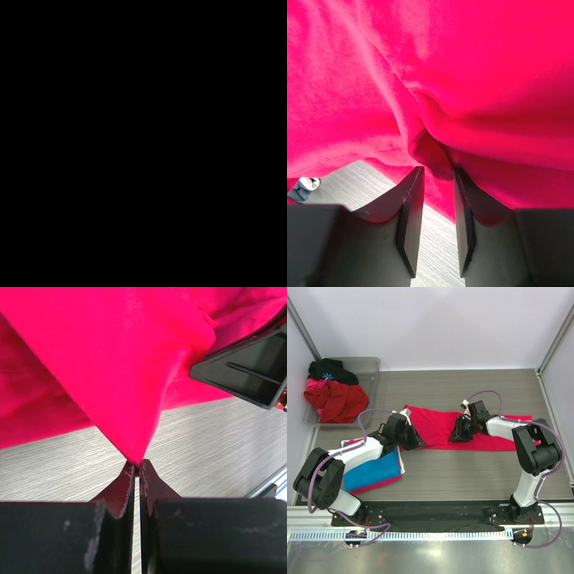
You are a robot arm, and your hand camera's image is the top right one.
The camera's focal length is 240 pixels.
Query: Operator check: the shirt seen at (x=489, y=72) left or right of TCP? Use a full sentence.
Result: Aligning the TCP with the shirt seen at (x=489, y=72) requires a shift to the right.
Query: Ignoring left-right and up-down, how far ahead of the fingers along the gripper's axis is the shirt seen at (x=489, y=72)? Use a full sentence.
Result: For the fingertips to be even with the shirt seen at (x=489, y=72), the arm must advance 0.4 in.
